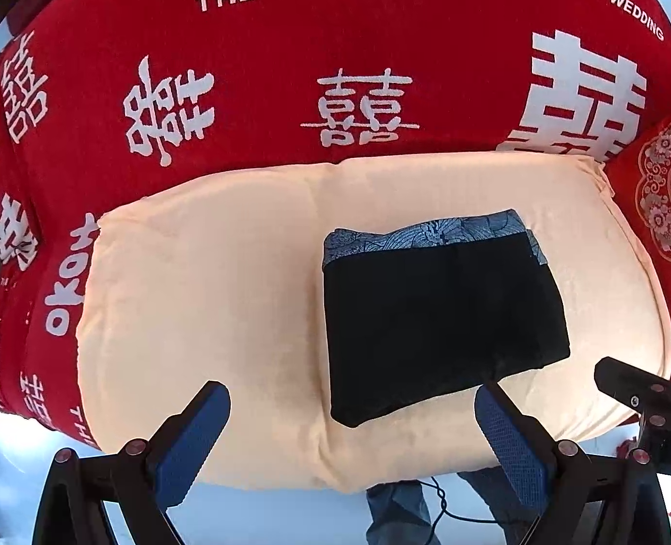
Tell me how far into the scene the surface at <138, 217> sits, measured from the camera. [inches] 19.6
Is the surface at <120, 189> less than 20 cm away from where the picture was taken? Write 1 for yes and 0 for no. 0
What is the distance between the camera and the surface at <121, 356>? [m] 0.371
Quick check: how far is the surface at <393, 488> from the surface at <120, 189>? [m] 0.858
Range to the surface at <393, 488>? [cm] 50.6
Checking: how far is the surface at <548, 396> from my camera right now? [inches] 11.8
